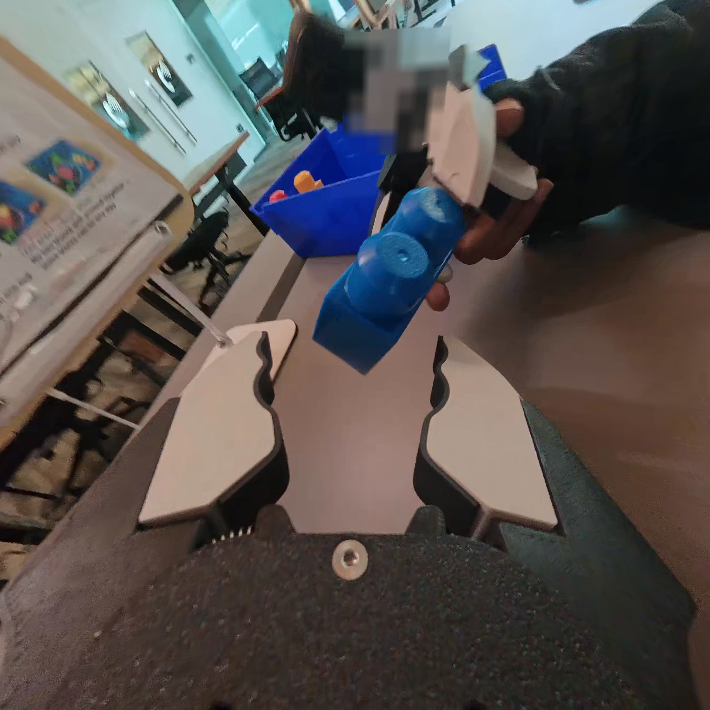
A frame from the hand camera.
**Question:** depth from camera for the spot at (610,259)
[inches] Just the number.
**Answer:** 8.9

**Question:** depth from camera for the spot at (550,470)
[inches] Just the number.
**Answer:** 2.7

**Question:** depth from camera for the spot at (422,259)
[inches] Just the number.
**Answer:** 4.0

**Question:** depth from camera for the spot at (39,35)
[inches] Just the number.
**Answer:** 126.5

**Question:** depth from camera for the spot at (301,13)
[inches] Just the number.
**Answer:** 6.4

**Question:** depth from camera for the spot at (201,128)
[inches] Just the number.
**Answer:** 187.6

